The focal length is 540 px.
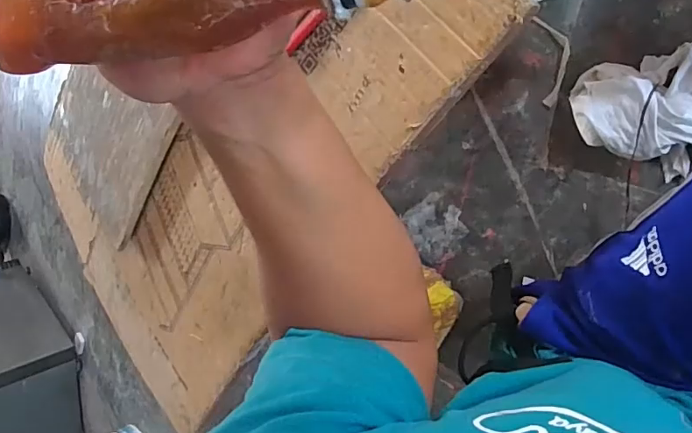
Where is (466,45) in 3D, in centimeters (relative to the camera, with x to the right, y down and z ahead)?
(8.7, -13.3, 39.5)

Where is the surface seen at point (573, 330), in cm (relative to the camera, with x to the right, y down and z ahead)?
(19.1, 9.7, 42.1)

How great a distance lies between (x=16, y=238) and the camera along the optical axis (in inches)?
83.85

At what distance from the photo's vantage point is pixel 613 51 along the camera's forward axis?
65.7 centimetres

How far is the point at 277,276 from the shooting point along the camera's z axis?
34.3 cm

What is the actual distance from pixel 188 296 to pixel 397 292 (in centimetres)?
36.9

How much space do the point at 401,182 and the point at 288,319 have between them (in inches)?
22.80

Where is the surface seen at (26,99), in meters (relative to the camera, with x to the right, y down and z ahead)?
(-1.345, -0.496, 1.903)

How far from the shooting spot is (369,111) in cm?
45.3

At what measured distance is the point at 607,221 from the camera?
696mm

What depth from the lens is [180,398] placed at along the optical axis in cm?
69.8

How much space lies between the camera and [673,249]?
330 mm

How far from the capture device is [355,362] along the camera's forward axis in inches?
12.37

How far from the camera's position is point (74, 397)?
1.86 m
